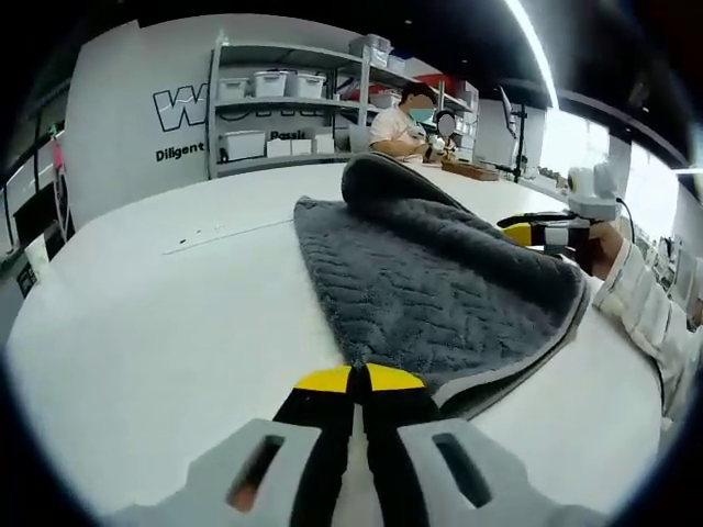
depth of pixel (387, 256) ... 23 centimeters
pixel (246, 137) distance to camera ... 171 centimeters
pixel (231, 329) camera depth ... 15 centimeters
